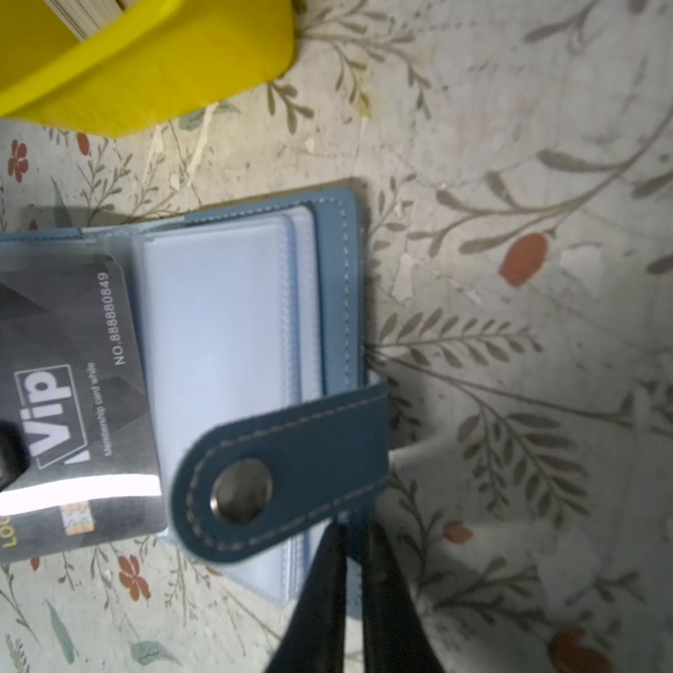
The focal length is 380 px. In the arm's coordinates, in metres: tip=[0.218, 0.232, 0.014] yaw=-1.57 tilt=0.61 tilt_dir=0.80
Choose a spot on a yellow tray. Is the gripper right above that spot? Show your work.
Yellow tray: pixel (181, 52)
Spot straight below the gripper: (360, 546)
Error right in the image ≈ -0.029 m
Error up in the image ≈ 0.105 m
Image right, in the arm's axes = (cos(yaw), sin(yaw)) = (cos(-1.57), sin(-1.57)) = (0.001, -1.000)
Image up, in the arm's axes = (-sin(yaw), cos(yaw)) = (1.000, 0.001)
Move = error right × image right + error up × image up = -0.029 × (0.001, -1.000) + 0.105 × (1.000, 0.001) = (0.105, 0.029) m
Goal = tip + move = (0.218, 0.232) + (0.105, 0.029) = (0.323, 0.261) m
Distance to move = √(0.105² + 0.029²) = 0.109 m
Lined up (within 0.02 m)? 0.109 ≥ 0.02, so no
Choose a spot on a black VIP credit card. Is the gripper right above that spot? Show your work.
Black VIP credit card: pixel (32, 335)
Spot straight below the gripper: (360, 546)
Error right in the image ≈ -0.089 m
Error up in the image ≈ 0.048 m
Image right, in the arm's axes = (cos(yaw), sin(yaw)) = (cos(-1.57), sin(-1.57)) = (0.001, -1.000)
Image up, in the arm's axes = (-sin(yaw), cos(yaw)) = (1.000, 0.001)
Move = error right × image right + error up × image up = -0.089 × (0.001, -1.000) + 0.048 × (1.000, 0.001) = (0.048, 0.089) m
Goal = tip + move = (0.218, 0.232) + (0.048, 0.089) = (0.266, 0.321) m
Distance to move = √(0.048² + 0.089²) = 0.101 m
Lined up (within 0.02 m)? 0.101 ≥ 0.02, so no
